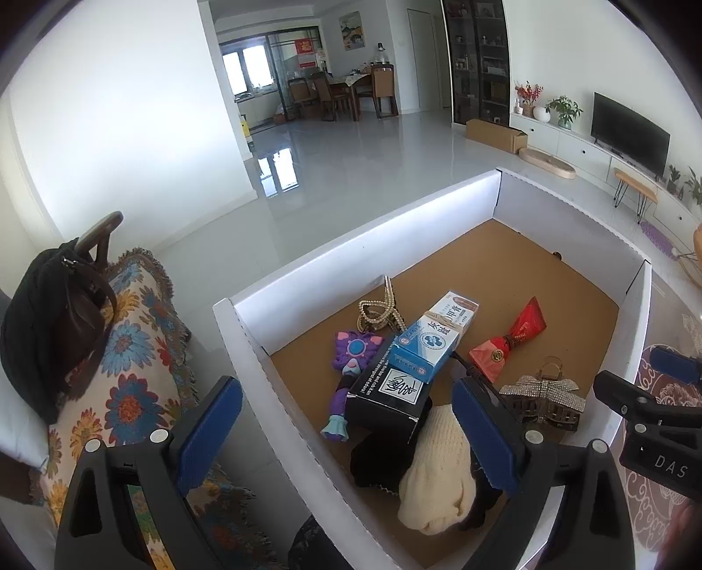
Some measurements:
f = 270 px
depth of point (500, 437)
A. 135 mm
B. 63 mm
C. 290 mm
B. 63 mm
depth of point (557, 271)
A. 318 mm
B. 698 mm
A. 318 mm
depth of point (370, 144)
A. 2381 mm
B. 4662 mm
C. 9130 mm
A. 2381 mm
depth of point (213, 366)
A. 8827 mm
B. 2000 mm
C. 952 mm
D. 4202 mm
C. 952 mm
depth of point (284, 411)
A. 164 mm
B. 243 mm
A. 164 mm
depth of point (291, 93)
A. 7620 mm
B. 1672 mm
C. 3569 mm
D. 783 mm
C. 3569 mm
